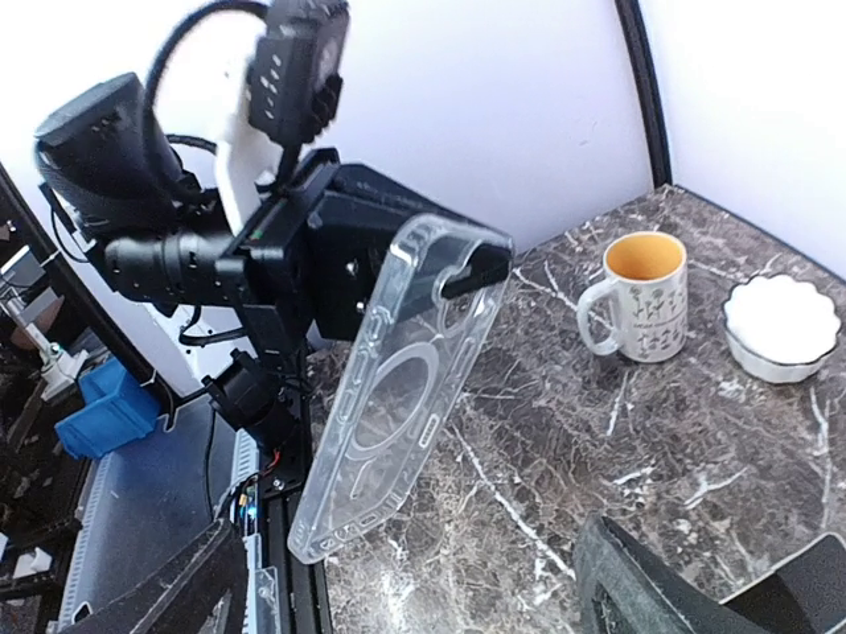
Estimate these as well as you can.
Which way, and how far, should the hand shift sideways to be centered on the mug at (644, 284)? Use m. -> 0.216 meters to the right.
